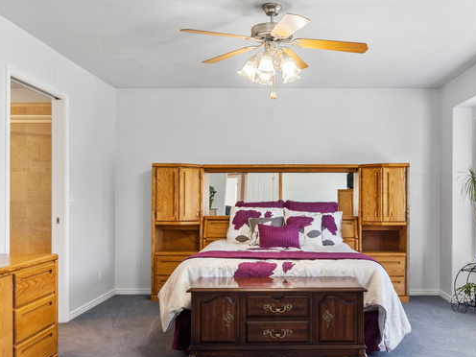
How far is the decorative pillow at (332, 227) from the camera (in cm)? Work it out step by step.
Endpoints: (334, 212), (335, 244)
Real size: about 36.1 cm
Apparent size = sqrt((335 - 334)^2 + (244 - 212)^2) = 32 px
Focal length: about 420 px
Depth = focal length * real size / apparent size = 420 * 36.1 / 32 = 473.8 cm
